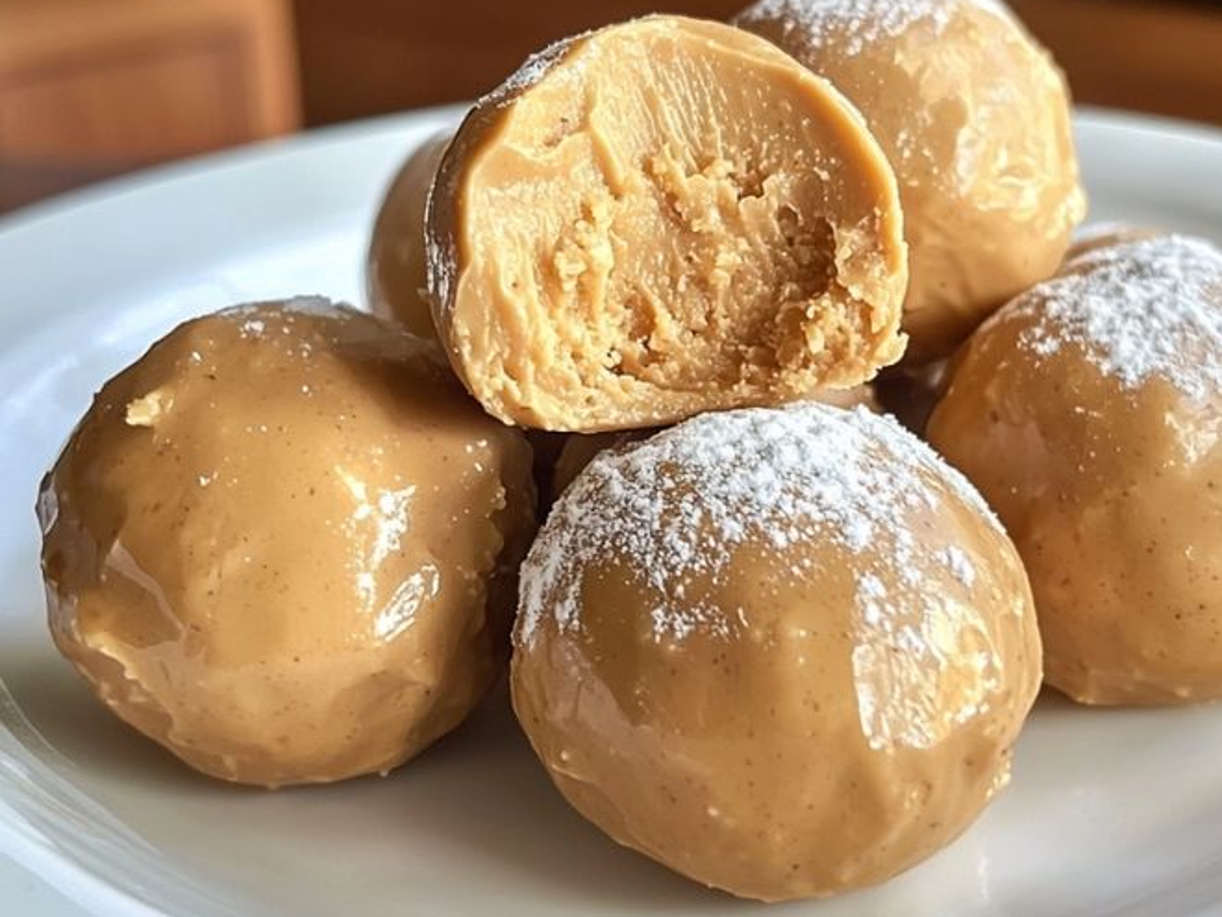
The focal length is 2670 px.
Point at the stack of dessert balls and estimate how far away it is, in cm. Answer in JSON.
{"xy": [724, 454], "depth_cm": 19.6}
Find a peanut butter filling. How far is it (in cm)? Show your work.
Position in the image: (661, 232)
Edge pixels: (432, 254), (898, 210)
Span in pixels = sqrt((898 - 432)^2 + (254 - 210)^2) = 468 px
Real span: about 3.6 cm
Distance from the camera = focal length * real span / span in pixels = 2670 * 3.6 / 468 = 20.5 cm
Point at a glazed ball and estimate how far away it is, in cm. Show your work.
Position in the image: (774, 651)
Edge pixels: (519, 617), (1037, 684)
Span in pixels = sqrt((1037 - 519)^2 + (684 - 617)^2) = 522 px
Real span: about 3.7 cm
Distance from the camera = focal length * real span / span in pixels = 2670 * 3.7 / 522 = 18.9 cm
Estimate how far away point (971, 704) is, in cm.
18.9
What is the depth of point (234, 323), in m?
0.208
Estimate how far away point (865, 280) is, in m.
0.203
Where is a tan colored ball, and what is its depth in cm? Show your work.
Position in the image: (287, 545)
Edge pixels: (43, 552), (528, 534)
Span in pixels = sqrt((528 - 43)^2 + (552 - 534)^2) = 485 px
Real span: about 3.6 cm
Distance from the camera = focal length * real span / span in pixels = 2670 * 3.6 / 485 = 19.8 cm
